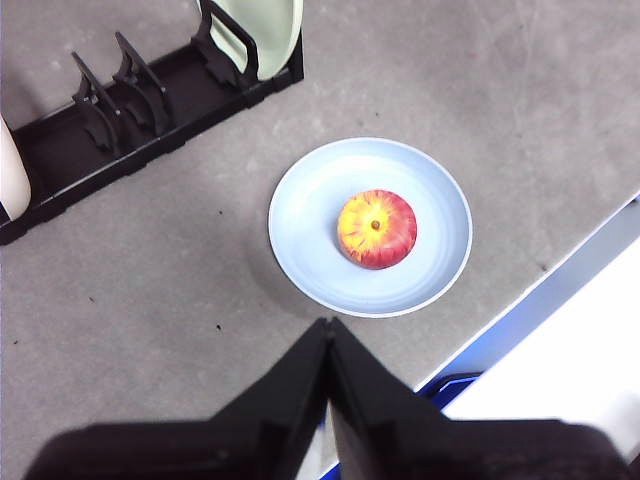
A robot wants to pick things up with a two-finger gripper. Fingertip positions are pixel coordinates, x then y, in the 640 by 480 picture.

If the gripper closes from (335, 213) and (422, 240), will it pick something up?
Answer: Yes

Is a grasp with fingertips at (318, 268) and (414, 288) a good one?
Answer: No

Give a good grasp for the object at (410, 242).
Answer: [[329, 225], [423, 246]]

